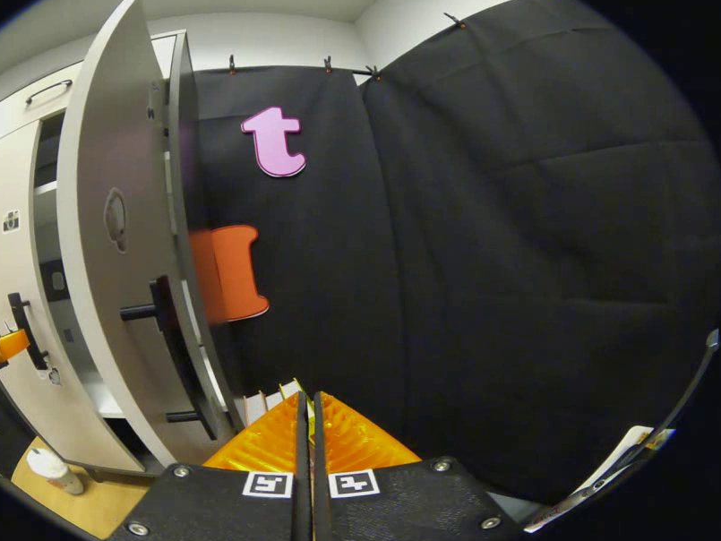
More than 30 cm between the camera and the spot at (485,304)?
Yep.
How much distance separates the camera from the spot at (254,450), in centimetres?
8 cm, roughly.
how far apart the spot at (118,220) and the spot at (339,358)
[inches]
~18 in
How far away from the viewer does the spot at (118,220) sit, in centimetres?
It's about 7 cm away.
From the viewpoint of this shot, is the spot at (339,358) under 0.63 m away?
Yep.
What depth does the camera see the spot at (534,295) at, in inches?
It's about 12 in away.
